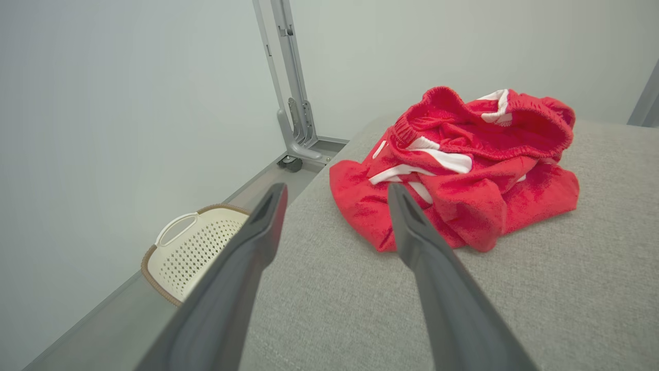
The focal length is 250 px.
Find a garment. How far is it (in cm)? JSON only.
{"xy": [470, 152], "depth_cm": 22.8}
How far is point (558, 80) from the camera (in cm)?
58.8
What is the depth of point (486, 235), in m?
0.197
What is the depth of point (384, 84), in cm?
81.1
